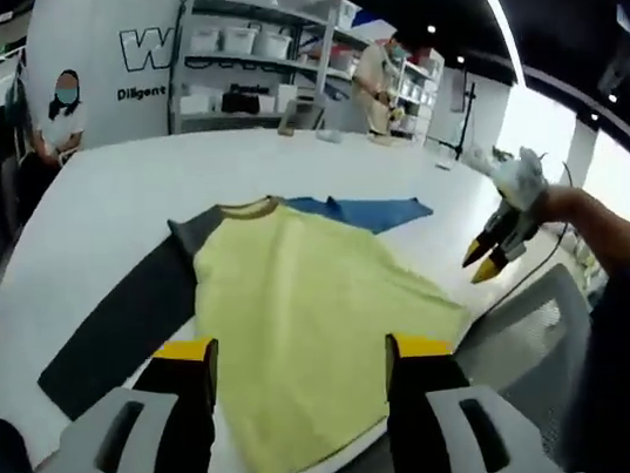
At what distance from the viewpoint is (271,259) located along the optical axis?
34.8cm

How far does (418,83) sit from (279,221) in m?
4.97

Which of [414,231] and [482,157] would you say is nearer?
[414,231]

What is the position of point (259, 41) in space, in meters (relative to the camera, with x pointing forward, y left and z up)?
(1.738, 0.483, 1.792)

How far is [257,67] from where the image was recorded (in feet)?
7.77

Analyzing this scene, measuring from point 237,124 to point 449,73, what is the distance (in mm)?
4908

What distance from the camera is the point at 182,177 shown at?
1.812 feet

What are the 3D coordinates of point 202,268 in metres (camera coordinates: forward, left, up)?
(0.301, 0.146, -0.042)

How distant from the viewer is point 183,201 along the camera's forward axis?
0.46 m

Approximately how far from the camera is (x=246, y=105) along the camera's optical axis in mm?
1999

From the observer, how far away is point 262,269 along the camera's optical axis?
1.094 feet

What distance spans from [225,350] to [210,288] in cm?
8.5

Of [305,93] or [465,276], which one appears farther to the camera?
[305,93]

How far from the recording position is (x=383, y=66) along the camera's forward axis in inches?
58.25

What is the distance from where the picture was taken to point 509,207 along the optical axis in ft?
0.93

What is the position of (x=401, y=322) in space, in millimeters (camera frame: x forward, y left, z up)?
(306, -117, -114)

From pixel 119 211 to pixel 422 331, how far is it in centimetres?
57.0

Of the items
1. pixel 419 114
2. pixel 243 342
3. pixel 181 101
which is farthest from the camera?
pixel 419 114

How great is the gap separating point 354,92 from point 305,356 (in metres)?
1.83

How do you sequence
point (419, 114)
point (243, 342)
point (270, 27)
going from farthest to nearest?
point (419, 114)
point (270, 27)
point (243, 342)

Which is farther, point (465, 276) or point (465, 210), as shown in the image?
point (465, 210)

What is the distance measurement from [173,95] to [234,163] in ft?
6.71

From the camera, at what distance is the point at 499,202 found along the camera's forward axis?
97.0 centimetres
